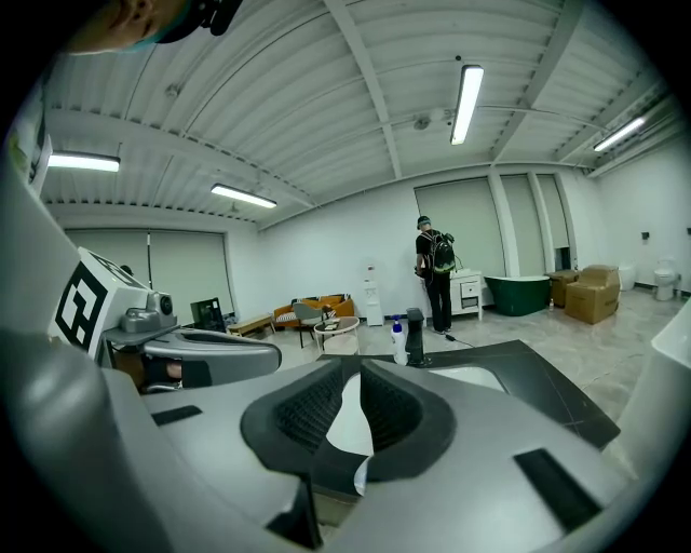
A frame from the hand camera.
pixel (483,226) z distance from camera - 265 centimetres
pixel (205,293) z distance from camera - 286 centimetres
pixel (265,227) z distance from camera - 390 centimetres
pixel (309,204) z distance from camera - 334 centimetres
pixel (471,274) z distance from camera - 227 centimetres
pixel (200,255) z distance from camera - 282 centimetres
